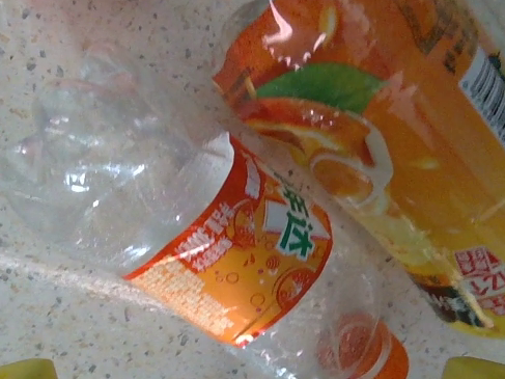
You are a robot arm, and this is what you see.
Panning which way, right or left, would be sensible if you want the barcode centred in the shot?
right
Suppose the image is mirrored across its horizontal midline. Is the larger orange bottle at (396,151) then right or left of centre?
right
Looking from the camera, on which side of the barcode would you find the crushed orange-labelled bottle at (231,275), right or left?
left
In a Cartesian frame with y pointing up over the image, would subtracting the y of the crushed orange-labelled bottle at (231,275) from the y of the larger orange bottle at (396,151) give a negative or positive number?
positive
With the camera looking straight north, which compass direction, west or east, leads from the larger orange bottle at (396,151) toward the crushed orange-labelled bottle at (231,275)?
west
